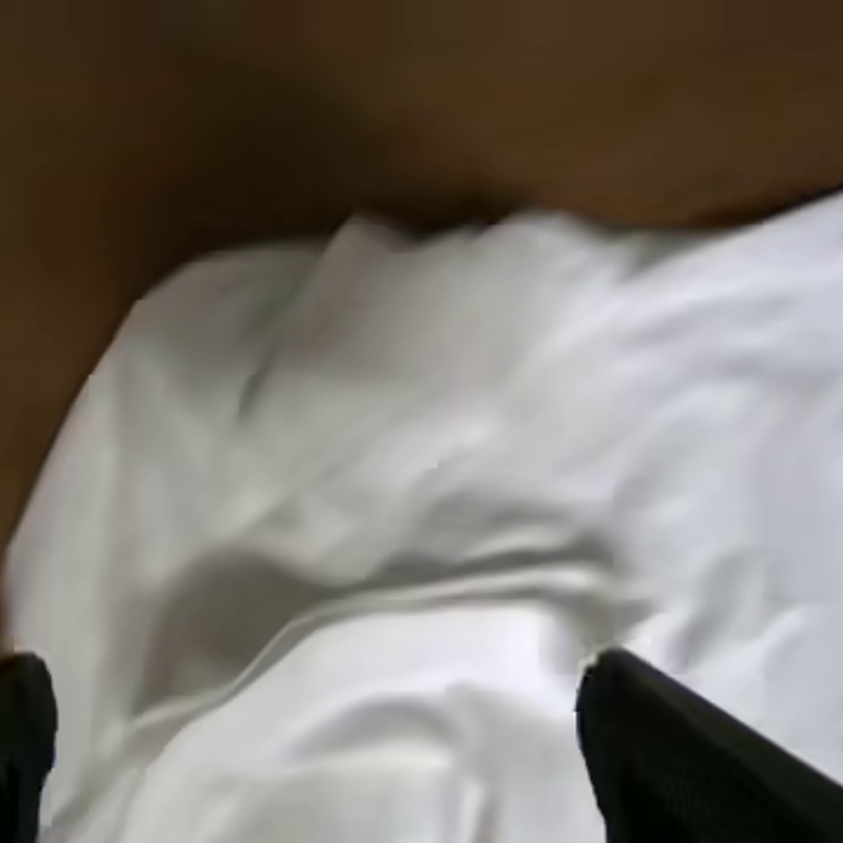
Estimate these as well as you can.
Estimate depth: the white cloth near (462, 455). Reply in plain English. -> It's 0.249 metres away.
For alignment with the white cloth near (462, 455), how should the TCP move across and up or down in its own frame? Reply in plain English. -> Shift 0.048 metres right and 0.047 metres down.
